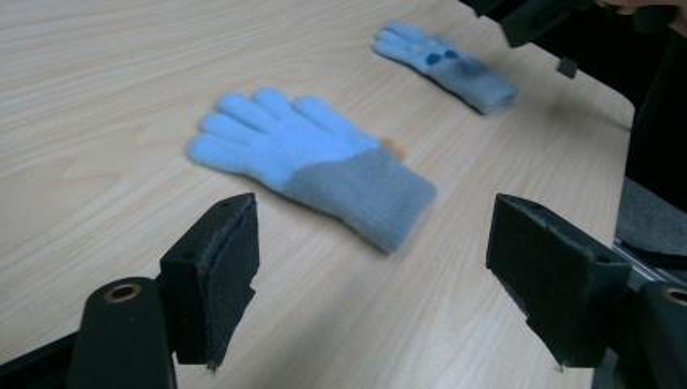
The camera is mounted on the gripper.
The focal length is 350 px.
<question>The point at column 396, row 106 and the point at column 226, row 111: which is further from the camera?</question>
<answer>point at column 396, row 106</answer>
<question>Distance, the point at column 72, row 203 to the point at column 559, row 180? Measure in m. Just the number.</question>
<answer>0.304</answer>
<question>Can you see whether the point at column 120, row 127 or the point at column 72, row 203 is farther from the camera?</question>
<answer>point at column 120, row 127</answer>
